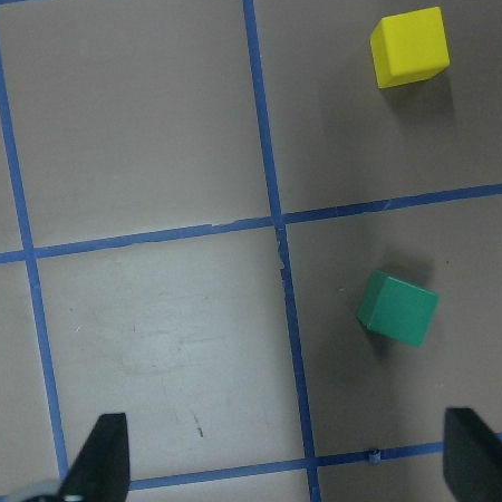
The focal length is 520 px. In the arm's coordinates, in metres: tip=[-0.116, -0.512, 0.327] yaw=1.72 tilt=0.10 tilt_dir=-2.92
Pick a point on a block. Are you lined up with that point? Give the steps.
Block: pixel (408, 41)
Where the gripper would land: (260, 290)
Error right in the image ≈ 0.125 m
Error up in the image ≈ 0.213 m
Image right, in the arm's axes = (cos(yaw), sin(yaw)) = (cos(1.72), sin(1.72)) = (-0.149, 0.989)
Image up, in the arm's axes = (-sin(yaw), cos(yaw)) = (-0.989, -0.149)
Move = error right · image right + error up · image up = 0.125 · (-0.149, 0.989) + 0.213 · (-0.989, -0.149) = (-0.229, 0.092) m
New position = tip + move = (-0.116, -0.512) + (-0.229, 0.092) = (-0.345, -0.420) m
Length of the move = √((-0.229)² + 0.092²) = 0.247 m
Lined up (within 0.02 m)? 0.247 ≥ 0.02, so no
